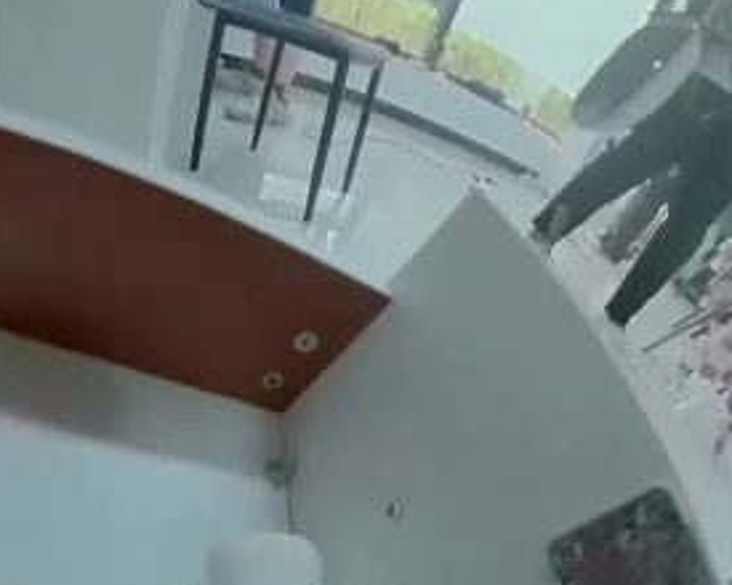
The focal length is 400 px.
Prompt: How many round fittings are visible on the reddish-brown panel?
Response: Two round fittings

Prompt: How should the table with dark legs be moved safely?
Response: Lift it evenly, without dragging

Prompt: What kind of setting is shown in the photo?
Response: The setting is an indoor room with a pale floor and windows that show greenery outside.

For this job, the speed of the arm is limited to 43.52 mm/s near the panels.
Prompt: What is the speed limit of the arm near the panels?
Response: 43.52 mm/s

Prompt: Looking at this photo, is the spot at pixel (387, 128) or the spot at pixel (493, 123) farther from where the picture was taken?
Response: The spot at pixel (493, 123)

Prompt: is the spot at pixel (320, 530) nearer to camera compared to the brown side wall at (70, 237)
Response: No

